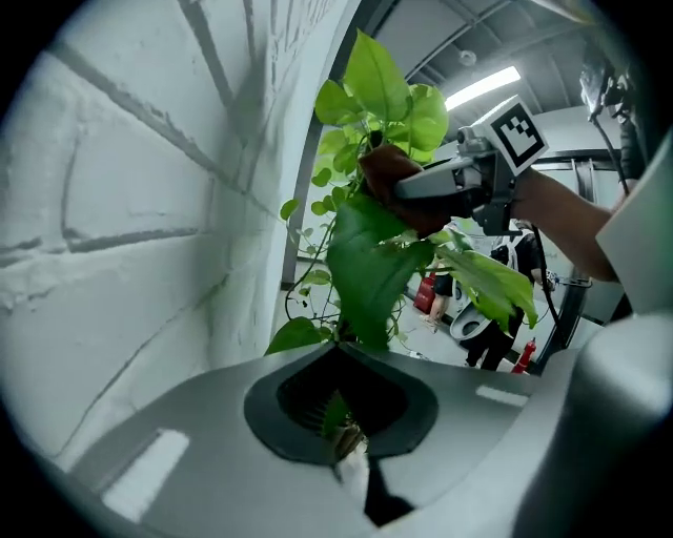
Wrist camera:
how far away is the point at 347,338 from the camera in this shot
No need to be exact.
Around 0.52 m.

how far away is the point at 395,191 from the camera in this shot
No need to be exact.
Around 0.19 m.

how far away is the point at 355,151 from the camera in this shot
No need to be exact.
Around 0.54 m.

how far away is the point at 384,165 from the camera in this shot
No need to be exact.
Around 0.17 m.

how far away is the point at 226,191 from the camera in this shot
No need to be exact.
Around 0.16 m.

